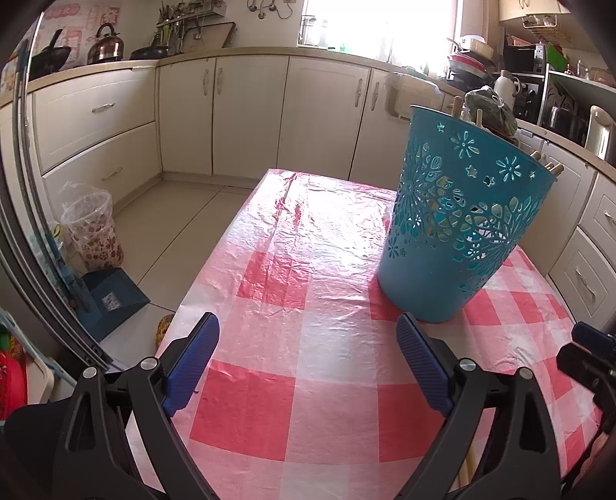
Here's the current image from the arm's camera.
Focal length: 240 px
the spot at pixel (314, 453) camera range - 9.5 centimetres
extra camera distance the spot at pixel (192, 119) compared to the spot at pixel (346, 272) - 79.6 centimetres
the spot at pixel (266, 394)-to-spot at pixel (249, 304) depth gap - 5.2 centimetres
depth at the spot at pixel (475, 323) - 18.6 centimetres
camera depth of the spot at pixel (297, 67) - 83.3 centimetres
line length the spot at pixel (192, 119) to the spot at pixel (266, 394) - 132.1 centimetres
estimated 3D distance, the spot at pixel (297, 67) to the spot at pixel (249, 304) - 108.4 centimetres
